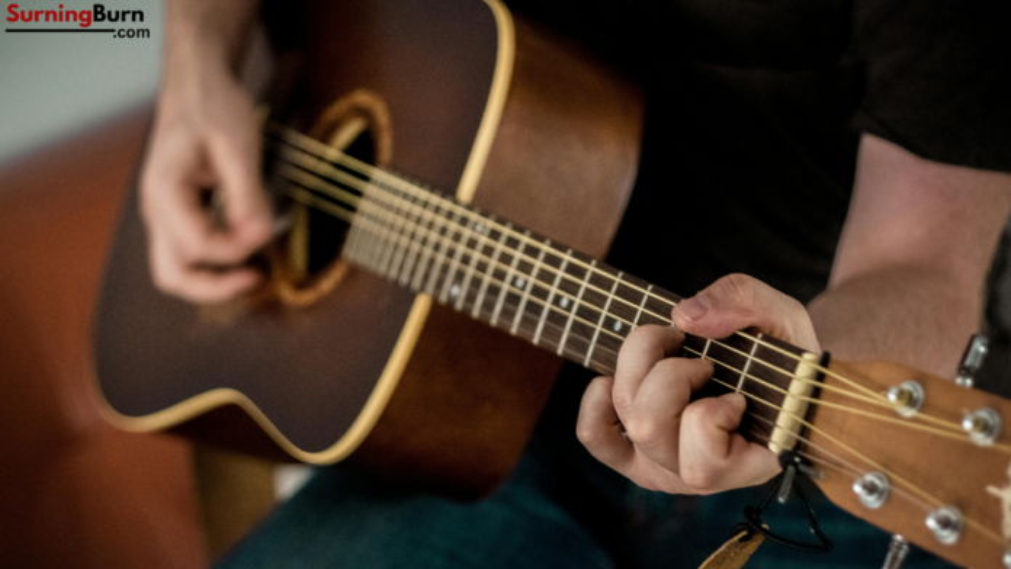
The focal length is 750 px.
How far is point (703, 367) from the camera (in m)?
0.429
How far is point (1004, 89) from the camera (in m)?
0.452
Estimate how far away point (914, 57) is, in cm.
46.7
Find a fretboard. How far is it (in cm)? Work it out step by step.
Location: (530, 285)
Edges: (282, 176), (783, 389)
Apparent span = sqrt((783 - 282)**2 + (389 - 176)**2) = 544 px
Actual span ~ 39.0 cm
Depth = focal length * actual span / apparent span = 750 * 39.0 / 544 = 53.8 cm
